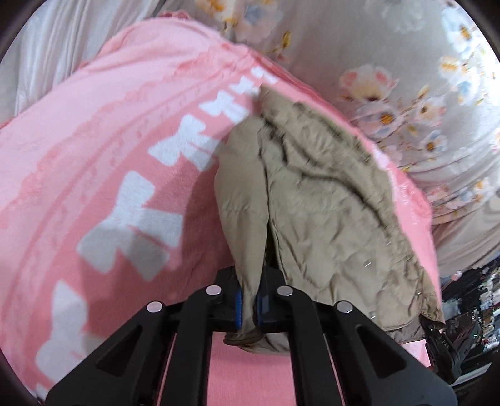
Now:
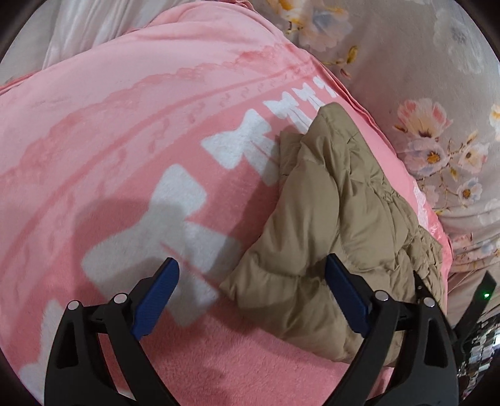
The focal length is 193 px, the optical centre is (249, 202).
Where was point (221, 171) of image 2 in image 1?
[164, 168]
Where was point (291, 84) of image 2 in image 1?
[227, 82]
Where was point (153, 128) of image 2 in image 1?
[112, 147]
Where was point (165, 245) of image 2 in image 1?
[130, 225]
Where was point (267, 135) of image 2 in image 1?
[202, 132]
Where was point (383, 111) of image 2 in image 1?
[326, 85]
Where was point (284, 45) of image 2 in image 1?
[220, 46]
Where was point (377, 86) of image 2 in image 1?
[315, 64]
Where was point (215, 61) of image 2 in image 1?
[156, 78]
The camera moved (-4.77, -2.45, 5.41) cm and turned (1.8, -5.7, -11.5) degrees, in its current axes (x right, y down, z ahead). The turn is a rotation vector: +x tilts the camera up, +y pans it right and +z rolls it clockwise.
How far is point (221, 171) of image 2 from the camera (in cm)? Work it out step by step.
Match in image 1: (164, 168)
Lens distortion: too large to triangulate
Estimated depth: about 17.7 cm
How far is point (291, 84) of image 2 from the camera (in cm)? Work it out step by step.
Match in image 1: (227, 82)
Lens distortion: too large to triangulate
Estimated depth: about 38.8 cm
